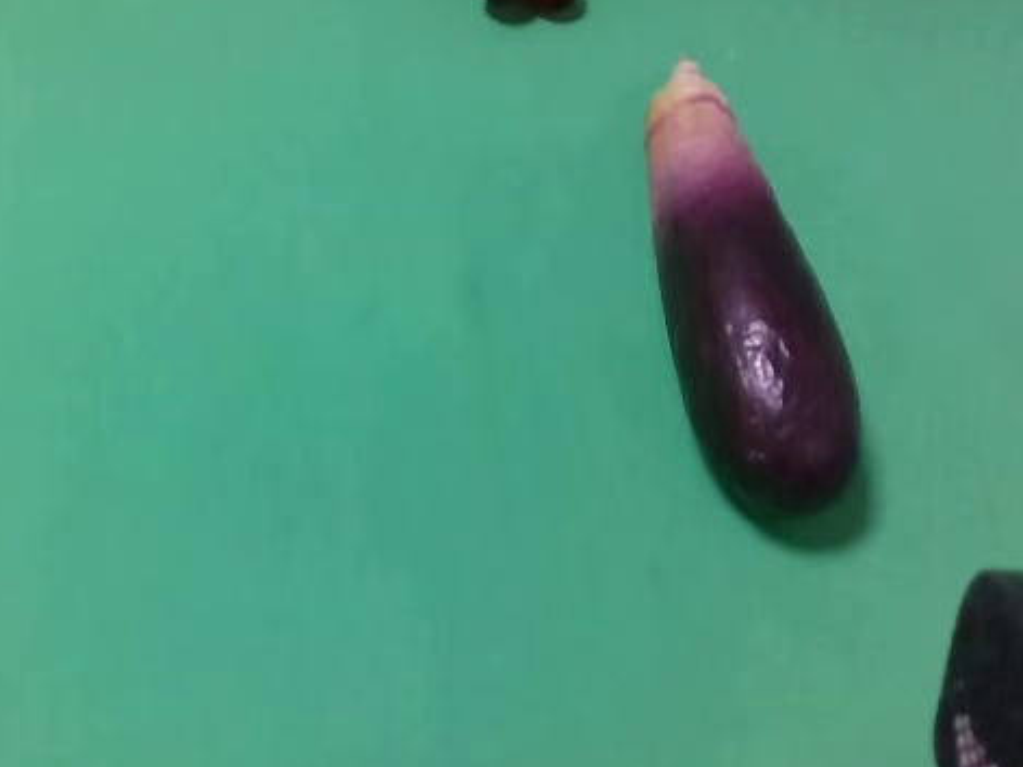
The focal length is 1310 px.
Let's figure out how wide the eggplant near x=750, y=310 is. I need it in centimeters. 4.0 cm.
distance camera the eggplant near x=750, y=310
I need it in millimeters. 355 mm.
